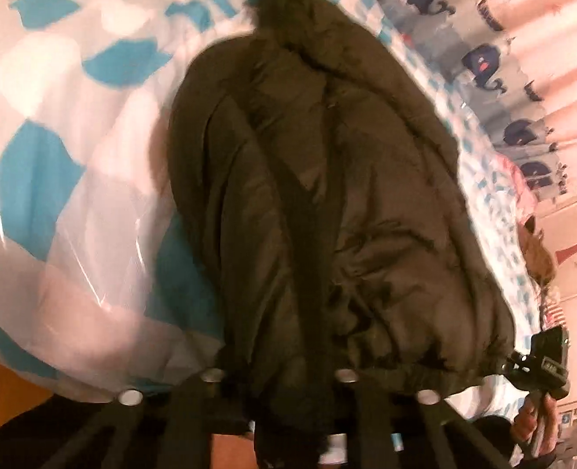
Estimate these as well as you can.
[request] How far is the spot at (126,188) from me, looking through this camera? Tell me briefly.
[reply] 13.2 centimetres.
[request] please estimate depth for the spot at (235,65)
Tell me briefly.
[reply] Roughly 17.8 centimetres.
[request] Which sits in front relative to the camera, the spot at (275,223) or the spot at (387,300)? Tell me briefly.
[reply] The spot at (275,223) is in front.
[request] Could you estimate how far the spot at (472,165) is from the camera? Tell me briefly.
[reply] That's 79.8 centimetres.
[request] Camera distance of the spot at (120,268)? Tell me briefly.
[reply] Estimated at 12.2 centimetres.
[request] depth from camera for the spot at (44,329)
Tell me briefly.
[reply] 8.8 centimetres, roughly.
